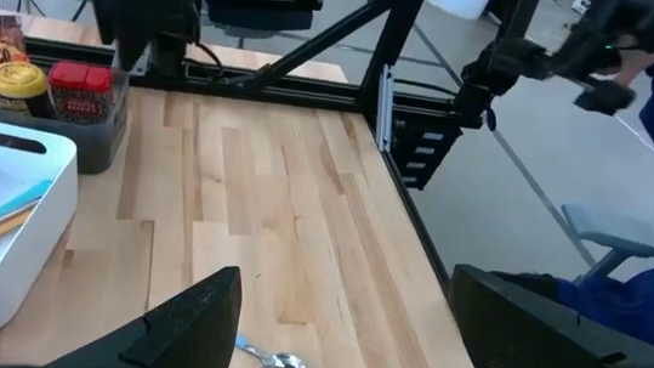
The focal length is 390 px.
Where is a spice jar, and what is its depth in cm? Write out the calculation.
Position in the image: (16, 77)
Edges: (21, 62), (21, 112)
Span in pixels = 112 - 62 = 50 px
Real span ≈ 5.3 cm
Depth = focal length * real span / span in pixels = 390 * 5.3 / 50 = 41.3 cm
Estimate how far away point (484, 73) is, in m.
0.741
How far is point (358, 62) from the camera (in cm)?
264.8
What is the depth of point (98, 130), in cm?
44.6
